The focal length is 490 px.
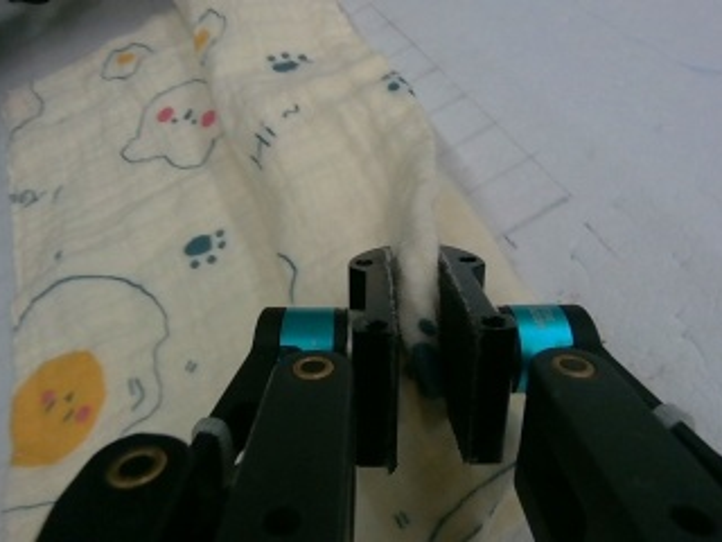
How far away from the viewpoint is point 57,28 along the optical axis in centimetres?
29.5

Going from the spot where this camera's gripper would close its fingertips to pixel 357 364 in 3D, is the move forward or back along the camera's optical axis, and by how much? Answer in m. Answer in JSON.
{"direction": "back", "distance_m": 0.035}

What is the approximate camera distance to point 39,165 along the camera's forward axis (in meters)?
0.229

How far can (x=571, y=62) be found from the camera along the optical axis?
17.6 centimetres

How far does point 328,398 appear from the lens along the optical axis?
0.206ft

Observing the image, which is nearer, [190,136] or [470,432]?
[470,432]

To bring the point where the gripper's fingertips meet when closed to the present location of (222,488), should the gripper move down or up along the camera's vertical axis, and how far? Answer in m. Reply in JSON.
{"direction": "down", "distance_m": 0.021}

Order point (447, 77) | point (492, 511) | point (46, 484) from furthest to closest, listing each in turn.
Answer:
point (447, 77) > point (46, 484) > point (492, 511)

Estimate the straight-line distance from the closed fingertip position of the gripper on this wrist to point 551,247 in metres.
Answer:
0.058

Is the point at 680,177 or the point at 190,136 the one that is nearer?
the point at 680,177

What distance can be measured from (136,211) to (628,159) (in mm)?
179

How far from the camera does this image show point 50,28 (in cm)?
29.7

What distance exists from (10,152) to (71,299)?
113 mm

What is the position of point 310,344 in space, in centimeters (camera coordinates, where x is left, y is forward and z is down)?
(0.8, 8.2, 1.2)

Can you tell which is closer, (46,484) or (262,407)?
(262,407)

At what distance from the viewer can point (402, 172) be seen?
0.462 ft

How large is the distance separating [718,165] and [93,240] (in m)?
0.218

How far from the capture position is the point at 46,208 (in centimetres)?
21.2

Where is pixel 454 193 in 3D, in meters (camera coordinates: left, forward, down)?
(-0.031, 0.161, -0.026)

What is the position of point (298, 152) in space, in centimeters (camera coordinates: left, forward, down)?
(2.0, 16.0, -3.9)

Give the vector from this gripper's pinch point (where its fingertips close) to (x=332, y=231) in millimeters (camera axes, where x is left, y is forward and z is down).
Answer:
(17, 25, -17)

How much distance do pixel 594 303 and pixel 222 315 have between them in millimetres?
112

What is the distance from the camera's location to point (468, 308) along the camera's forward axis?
82 millimetres

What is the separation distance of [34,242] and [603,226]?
0.705ft

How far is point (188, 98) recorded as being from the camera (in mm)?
224

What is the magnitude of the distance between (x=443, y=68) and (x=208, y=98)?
0.105 meters

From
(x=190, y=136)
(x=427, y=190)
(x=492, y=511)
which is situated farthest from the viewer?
(x=190, y=136)
